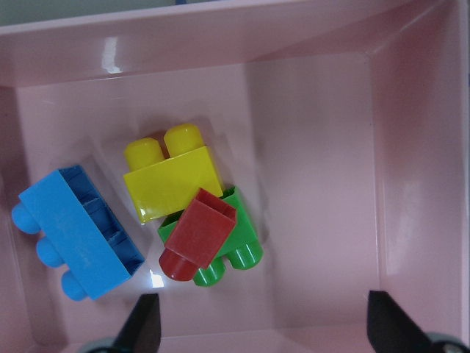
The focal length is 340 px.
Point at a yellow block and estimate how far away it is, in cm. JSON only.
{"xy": [164, 185], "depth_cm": 23.3}
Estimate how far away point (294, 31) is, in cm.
19.6
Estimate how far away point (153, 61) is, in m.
0.23
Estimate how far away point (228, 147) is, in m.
0.26
